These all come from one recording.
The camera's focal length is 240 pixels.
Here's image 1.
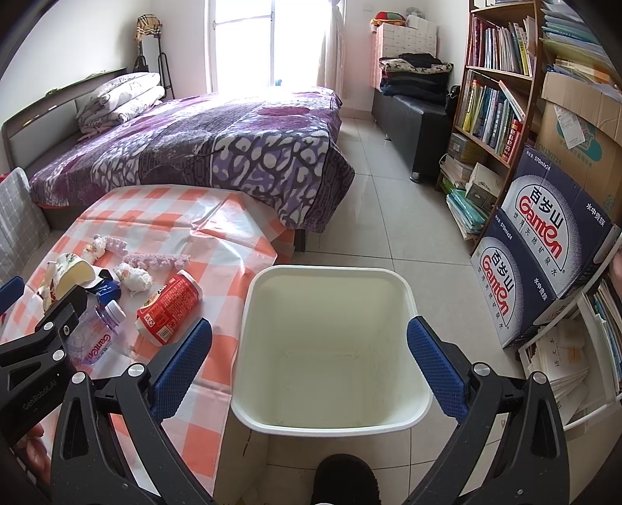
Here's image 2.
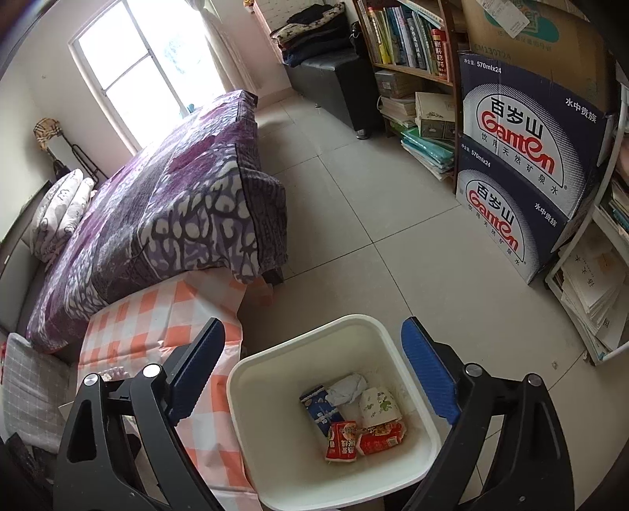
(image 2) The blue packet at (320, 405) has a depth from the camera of 0.42 m.
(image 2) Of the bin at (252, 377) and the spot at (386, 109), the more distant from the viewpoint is the spot at (386, 109).
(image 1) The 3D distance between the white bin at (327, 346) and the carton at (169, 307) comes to 0.32 m.
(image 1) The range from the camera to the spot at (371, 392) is 0.40 m.
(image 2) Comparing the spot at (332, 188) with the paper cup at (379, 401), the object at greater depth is the spot at (332, 188).
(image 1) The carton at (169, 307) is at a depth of 0.24 m.
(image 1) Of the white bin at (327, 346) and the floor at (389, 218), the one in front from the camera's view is the white bin.
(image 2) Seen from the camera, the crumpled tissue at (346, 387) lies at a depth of 0.42 m.
